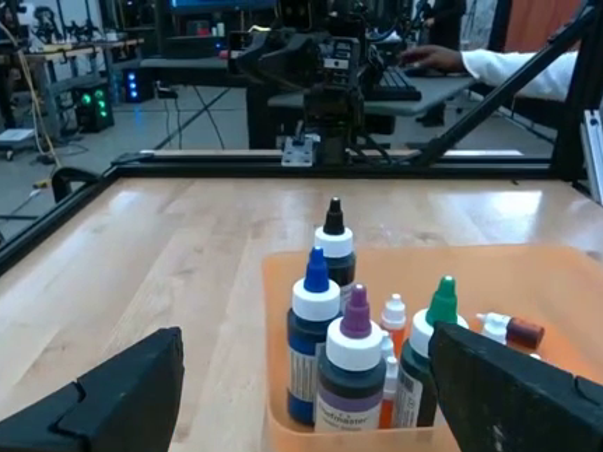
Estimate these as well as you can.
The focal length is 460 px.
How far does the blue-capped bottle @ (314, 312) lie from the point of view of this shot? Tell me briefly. Roughly 25.3 cm from the viewpoint.
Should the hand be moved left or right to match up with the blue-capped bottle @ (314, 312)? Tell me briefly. My answer: right.
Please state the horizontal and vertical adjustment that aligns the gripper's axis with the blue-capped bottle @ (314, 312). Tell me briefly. You'd move 2.0 cm to the right and 6.0 cm down.
